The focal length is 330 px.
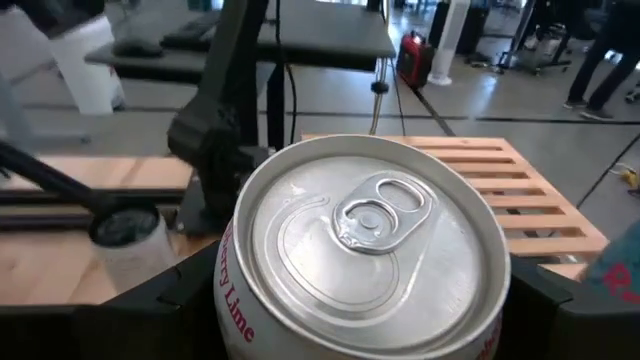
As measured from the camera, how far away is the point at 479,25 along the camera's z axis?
358.6 centimetres

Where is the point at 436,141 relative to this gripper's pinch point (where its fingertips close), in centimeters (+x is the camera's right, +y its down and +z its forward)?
(12.9, -6.6, 27.0)

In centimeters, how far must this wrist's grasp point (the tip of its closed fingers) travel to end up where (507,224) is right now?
22.9

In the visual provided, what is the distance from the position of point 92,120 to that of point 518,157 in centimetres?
275.7

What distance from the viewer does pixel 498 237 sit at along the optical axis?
64mm

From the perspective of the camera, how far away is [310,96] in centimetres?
283.4

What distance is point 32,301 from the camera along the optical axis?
36.9cm

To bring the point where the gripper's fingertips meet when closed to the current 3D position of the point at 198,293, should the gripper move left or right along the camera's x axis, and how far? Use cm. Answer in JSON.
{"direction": "left", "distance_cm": 3.5}

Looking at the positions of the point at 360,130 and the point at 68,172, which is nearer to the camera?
the point at 68,172

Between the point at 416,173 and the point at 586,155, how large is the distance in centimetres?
302.3

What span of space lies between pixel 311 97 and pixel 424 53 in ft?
3.950

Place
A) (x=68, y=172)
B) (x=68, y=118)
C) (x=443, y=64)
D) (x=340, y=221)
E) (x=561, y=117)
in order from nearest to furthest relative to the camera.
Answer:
1. (x=340, y=221)
2. (x=68, y=172)
3. (x=68, y=118)
4. (x=561, y=117)
5. (x=443, y=64)

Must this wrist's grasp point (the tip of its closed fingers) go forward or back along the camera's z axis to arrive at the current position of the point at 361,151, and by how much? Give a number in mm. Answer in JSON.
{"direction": "back", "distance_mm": 26}

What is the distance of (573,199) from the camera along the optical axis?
6.348ft

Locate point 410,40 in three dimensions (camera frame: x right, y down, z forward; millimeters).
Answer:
(908, -1384, 3152)

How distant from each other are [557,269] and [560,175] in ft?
7.766

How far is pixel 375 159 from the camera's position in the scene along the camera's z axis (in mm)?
83

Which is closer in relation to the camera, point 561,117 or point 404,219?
point 404,219

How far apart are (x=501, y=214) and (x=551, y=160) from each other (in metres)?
2.482

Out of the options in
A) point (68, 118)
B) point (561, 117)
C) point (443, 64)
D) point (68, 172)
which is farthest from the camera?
point (443, 64)

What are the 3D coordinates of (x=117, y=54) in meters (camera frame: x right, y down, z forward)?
(-0.517, -0.329, 0.827)

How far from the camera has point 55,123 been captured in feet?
7.483

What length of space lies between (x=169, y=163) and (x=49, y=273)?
9.74 inches

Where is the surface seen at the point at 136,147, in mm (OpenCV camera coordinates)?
(-1192, -225, 2112)

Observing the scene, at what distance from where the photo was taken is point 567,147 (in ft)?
8.015

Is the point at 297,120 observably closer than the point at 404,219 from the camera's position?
No

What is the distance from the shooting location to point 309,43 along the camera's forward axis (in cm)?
75.4
